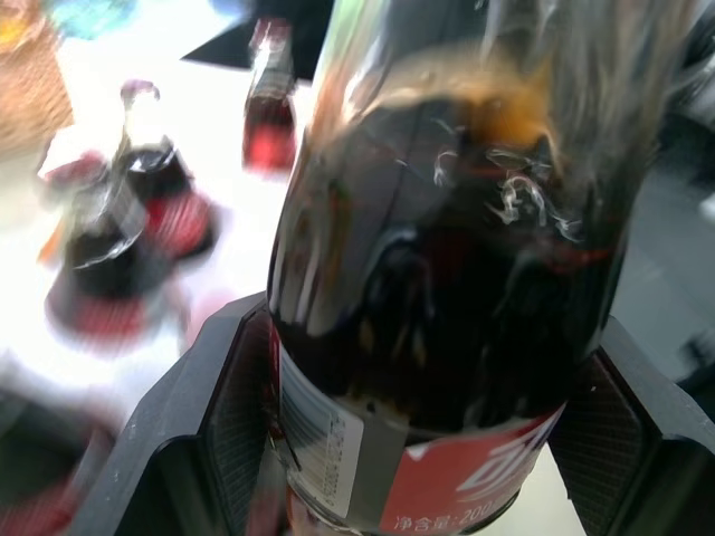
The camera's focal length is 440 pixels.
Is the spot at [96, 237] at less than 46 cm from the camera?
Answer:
Yep.
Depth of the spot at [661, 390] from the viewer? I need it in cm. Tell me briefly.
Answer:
Roughly 6.3 cm from the viewpoint.
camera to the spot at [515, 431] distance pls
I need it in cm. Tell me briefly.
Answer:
Approximately 6.1 cm.
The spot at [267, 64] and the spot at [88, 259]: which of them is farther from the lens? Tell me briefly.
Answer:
The spot at [267, 64].
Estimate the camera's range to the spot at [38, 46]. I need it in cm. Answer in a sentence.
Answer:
It's about 41.6 cm away.
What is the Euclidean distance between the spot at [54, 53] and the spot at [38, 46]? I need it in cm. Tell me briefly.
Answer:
Estimated: 2.2 cm.
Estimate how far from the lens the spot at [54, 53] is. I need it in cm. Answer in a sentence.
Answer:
Its depth is about 43.7 cm.
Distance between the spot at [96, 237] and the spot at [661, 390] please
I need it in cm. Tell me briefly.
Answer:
About 21.1 cm.
